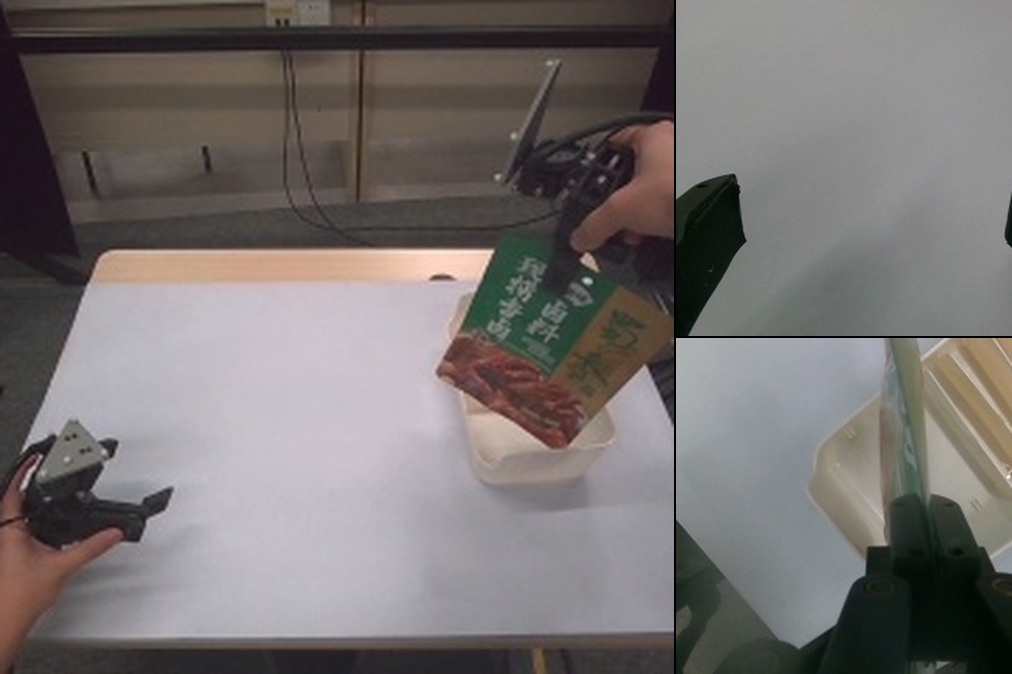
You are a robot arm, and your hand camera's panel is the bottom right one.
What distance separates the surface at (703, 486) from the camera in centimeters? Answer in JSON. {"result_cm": 38.0}
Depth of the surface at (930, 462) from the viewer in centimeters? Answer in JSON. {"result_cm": 34.4}
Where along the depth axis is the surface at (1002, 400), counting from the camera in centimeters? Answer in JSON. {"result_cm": 31.2}
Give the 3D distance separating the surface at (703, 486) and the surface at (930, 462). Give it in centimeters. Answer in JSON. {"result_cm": 21.5}
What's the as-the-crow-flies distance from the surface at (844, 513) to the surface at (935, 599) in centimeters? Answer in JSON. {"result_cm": 22.9}
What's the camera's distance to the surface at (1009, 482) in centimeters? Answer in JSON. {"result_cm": 30.8}
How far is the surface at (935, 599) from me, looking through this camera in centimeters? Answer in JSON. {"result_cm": 8.2}
